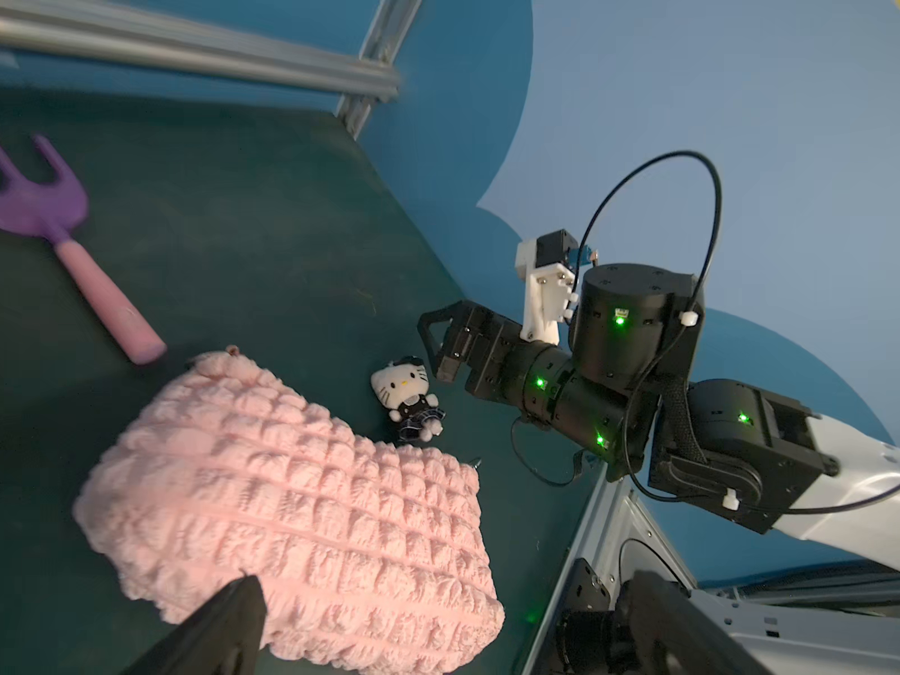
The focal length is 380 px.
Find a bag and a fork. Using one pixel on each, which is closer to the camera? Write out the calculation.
Bag: pixel (294, 502), depth ≈ 20.8 cm
Fork: pixel (31, 204), depth ≈ 28.6 cm
Compare the depths: 20.8 < 28.6
Answer: bag
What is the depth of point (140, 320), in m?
0.297
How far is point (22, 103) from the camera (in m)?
0.328
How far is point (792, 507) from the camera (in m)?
0.222
